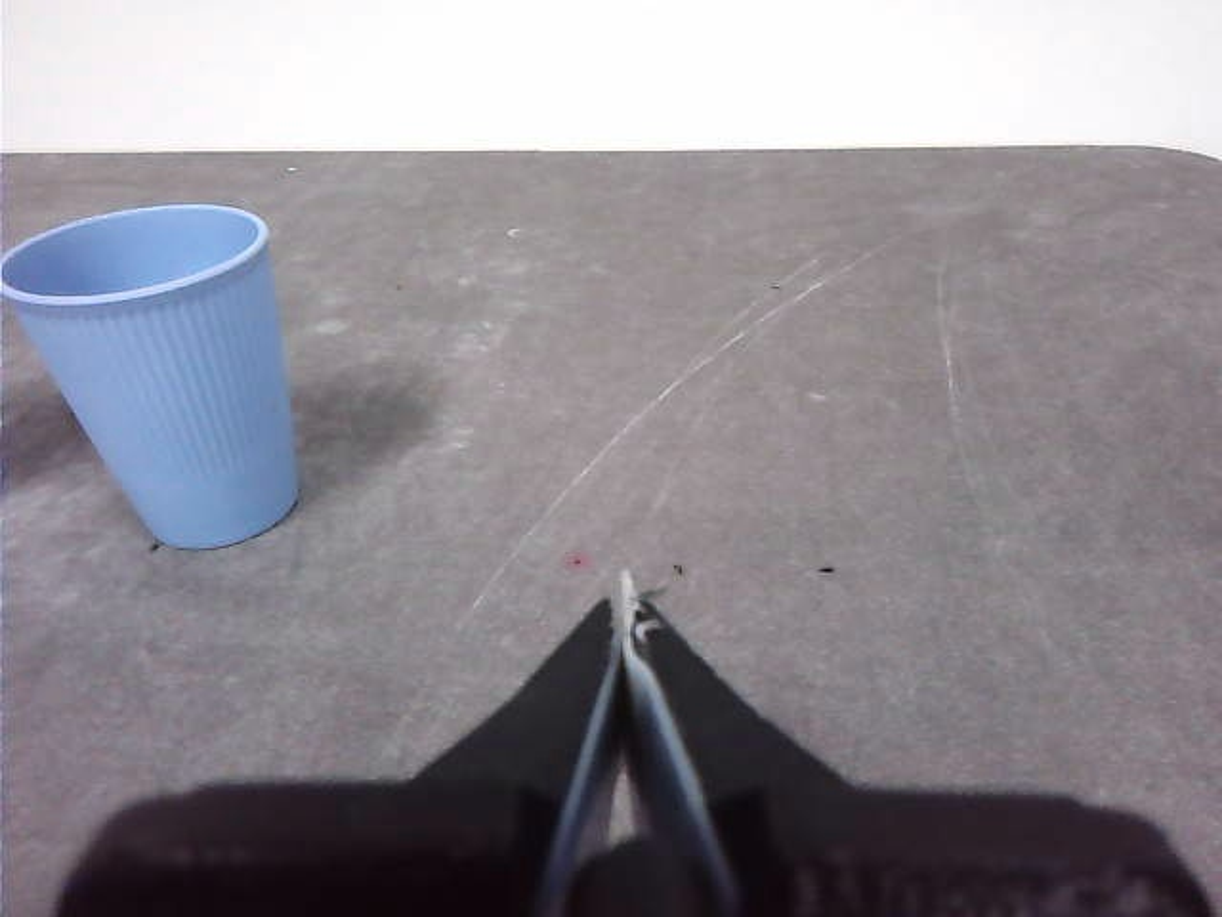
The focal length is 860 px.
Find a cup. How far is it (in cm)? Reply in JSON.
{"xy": [146, 306], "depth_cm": 24.6}
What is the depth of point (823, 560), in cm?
30.5
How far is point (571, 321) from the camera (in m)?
0.47
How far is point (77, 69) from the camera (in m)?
0.71
